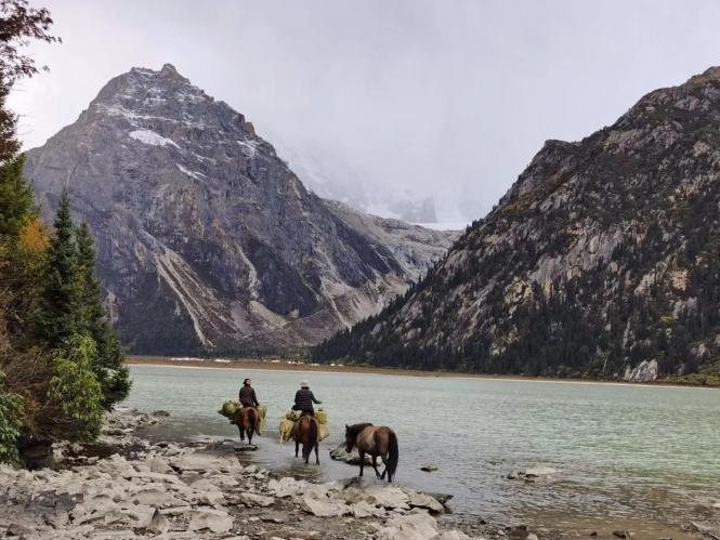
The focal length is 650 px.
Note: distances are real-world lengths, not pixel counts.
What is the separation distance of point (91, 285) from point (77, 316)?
1347 centimetres

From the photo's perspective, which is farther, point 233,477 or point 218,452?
point 218,452

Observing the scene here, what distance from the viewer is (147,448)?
124 feet

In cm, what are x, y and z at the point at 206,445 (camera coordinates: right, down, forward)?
(-958, 1093, 4091)

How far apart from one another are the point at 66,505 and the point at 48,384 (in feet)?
41.3

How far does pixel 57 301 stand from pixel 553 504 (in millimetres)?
26373

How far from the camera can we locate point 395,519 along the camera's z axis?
2177cm

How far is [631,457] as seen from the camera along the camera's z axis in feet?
138

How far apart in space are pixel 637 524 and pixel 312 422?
17435mm

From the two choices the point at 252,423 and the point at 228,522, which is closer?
the point at 228,522

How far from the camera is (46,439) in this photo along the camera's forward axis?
96.5 ft

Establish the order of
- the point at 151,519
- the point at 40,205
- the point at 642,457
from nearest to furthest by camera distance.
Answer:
the point at 151,519, the point at 642,457, the point at 40,205

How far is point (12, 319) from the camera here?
35857mm

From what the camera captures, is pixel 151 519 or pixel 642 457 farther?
pixel 642 457

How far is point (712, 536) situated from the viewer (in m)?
21.7

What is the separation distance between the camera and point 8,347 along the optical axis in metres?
28.4

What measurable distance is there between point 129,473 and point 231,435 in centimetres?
2103

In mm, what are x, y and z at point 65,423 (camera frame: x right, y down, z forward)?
(-14451, 7545, 32298)

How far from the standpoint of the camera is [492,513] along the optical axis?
24736 mm

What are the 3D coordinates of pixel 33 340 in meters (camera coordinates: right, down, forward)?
(-16.83, 3.62, 33.86)

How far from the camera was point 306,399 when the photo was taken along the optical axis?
36852 millimetres

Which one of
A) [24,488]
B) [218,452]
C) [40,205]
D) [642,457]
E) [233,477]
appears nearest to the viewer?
[24,488]

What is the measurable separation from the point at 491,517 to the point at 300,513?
7049 millimetres
